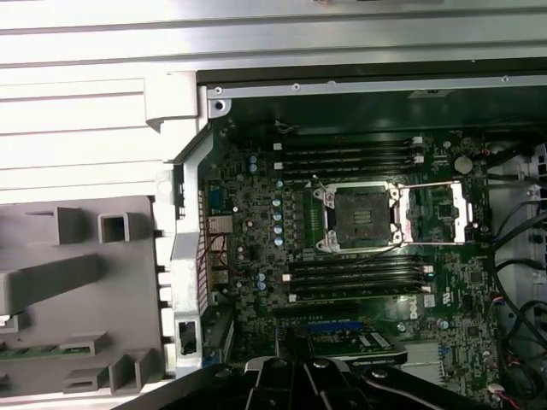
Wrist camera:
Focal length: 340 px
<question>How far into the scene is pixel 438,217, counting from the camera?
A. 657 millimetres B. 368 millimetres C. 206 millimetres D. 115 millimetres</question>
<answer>B</answer>
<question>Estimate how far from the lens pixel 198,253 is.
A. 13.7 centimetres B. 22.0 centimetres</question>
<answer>B</answer>
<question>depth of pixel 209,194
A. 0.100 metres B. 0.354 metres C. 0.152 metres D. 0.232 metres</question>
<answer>B</answer>
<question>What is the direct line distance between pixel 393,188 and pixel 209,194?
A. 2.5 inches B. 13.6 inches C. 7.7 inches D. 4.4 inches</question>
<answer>C</answer>
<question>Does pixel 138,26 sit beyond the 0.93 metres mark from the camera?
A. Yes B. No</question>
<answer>B</answer>
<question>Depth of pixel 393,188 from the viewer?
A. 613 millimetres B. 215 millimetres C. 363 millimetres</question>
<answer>C</answer>
